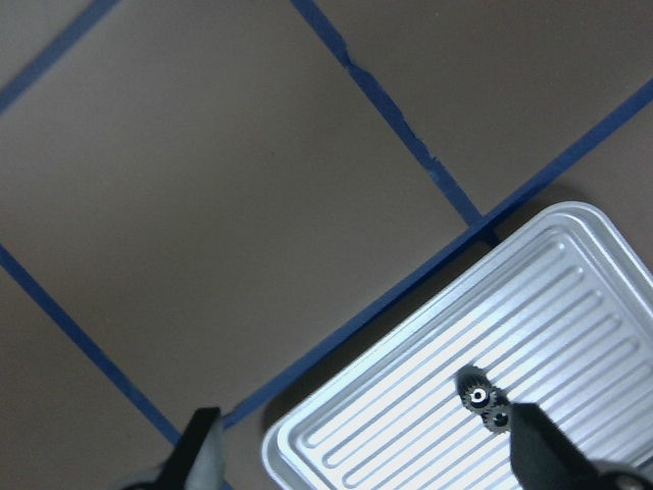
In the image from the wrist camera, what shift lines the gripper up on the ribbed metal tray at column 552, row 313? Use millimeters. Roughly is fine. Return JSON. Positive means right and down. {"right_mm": 127, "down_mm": -3}
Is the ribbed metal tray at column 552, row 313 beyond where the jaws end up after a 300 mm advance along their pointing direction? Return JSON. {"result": false}
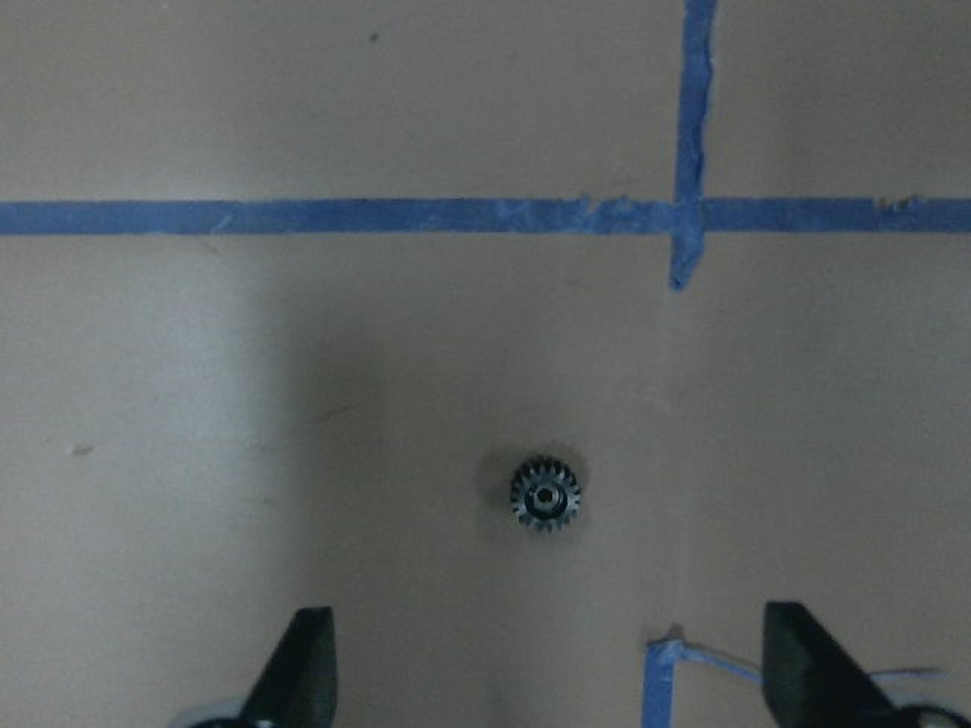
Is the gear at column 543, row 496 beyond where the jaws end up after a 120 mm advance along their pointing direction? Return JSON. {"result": false}
